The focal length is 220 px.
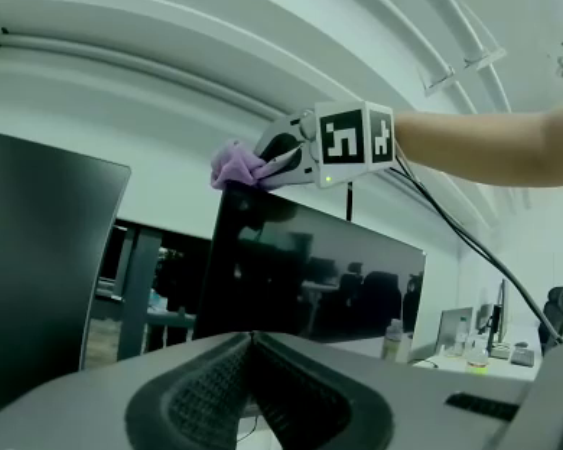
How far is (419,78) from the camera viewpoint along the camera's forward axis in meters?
0.908

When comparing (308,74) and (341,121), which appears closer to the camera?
(341,121)

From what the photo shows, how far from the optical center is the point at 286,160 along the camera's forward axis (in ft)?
0.988

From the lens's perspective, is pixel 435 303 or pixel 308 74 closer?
pixel 308 74

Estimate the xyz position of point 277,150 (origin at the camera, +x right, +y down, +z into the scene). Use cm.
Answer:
(-0.4, -11.1, 31.7)

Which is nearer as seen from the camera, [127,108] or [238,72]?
[127,108]

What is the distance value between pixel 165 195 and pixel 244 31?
72.8cm

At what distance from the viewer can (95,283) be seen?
17.5 centimetres

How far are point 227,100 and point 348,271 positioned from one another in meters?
0.803

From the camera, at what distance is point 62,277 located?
153 millimetres

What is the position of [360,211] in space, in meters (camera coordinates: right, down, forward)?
(0.430, -0.074, 1.175)

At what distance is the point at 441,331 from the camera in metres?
1.033

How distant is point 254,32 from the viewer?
2.360 feet

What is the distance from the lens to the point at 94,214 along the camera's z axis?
18.9 cm

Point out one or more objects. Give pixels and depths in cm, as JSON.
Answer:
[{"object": "cloth", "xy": [240, 166], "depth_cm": 31.0}]

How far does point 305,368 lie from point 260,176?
0.279 metres

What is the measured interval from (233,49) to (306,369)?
89.3 centimetres

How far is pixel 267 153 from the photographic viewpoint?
31.9cm
